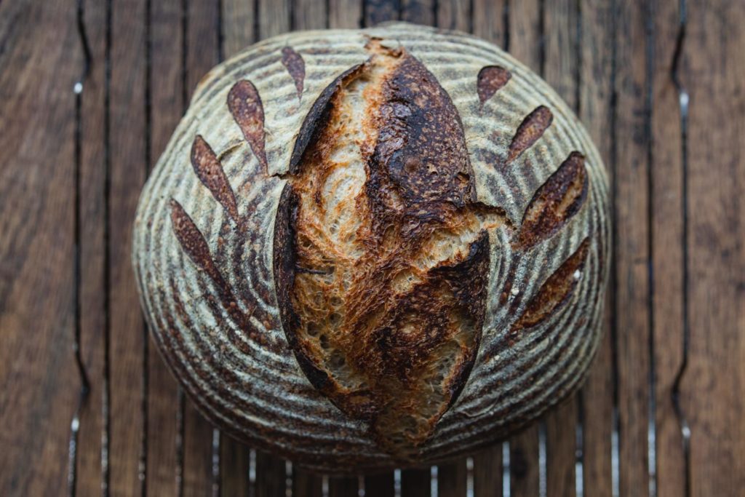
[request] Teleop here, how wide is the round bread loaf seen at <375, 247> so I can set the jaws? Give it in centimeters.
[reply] 22.5
